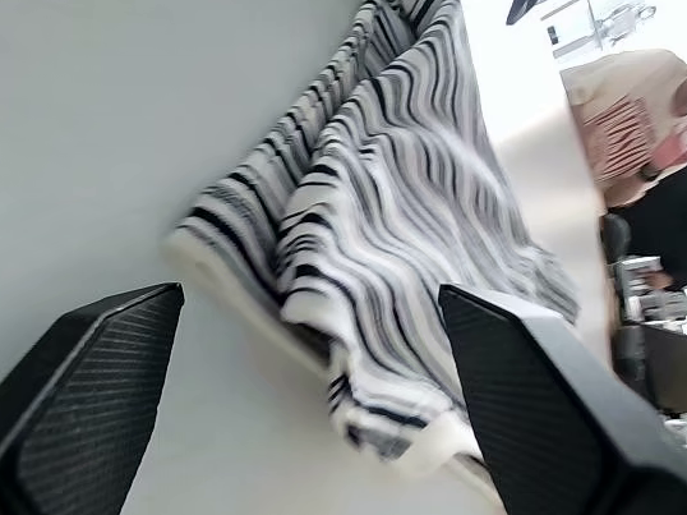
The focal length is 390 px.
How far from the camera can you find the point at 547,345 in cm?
6.4

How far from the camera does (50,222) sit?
86 mm

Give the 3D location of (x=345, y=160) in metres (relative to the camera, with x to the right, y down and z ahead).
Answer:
(0.001, -0.036, 0.144)

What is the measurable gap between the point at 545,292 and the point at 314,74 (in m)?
0.230

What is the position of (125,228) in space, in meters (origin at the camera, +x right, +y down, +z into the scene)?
(-0.057, -0.008, 0.098)

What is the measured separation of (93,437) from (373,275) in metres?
0.095

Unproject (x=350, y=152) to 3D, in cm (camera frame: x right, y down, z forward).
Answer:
(0.3, -4.0, 15.1)

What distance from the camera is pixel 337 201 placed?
127 millimetres

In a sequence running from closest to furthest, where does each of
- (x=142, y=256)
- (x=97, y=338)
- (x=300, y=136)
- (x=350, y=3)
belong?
(x=97, y=338) → (x=142, y=256) → (x=300, y=136) → (x=350, y=3)

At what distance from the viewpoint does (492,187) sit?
244 mm

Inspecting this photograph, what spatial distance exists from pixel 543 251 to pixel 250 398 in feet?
0.875

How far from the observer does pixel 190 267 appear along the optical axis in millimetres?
106

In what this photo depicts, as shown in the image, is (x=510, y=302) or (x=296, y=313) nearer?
(x=510, y=302)

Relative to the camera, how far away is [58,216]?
8.8 cm

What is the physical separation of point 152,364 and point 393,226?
11.1 centimetres

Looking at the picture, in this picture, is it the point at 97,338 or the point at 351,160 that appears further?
the point at 351,160

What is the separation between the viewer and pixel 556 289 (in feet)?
1.012

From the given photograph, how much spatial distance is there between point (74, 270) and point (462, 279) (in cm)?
16.4

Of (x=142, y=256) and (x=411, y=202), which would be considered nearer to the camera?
(x=142, y=256)

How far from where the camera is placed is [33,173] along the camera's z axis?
0.086 meters

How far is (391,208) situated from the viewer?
6.58 inches

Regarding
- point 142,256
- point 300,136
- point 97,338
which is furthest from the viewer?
point 300,136

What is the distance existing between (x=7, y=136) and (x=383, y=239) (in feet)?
0.389
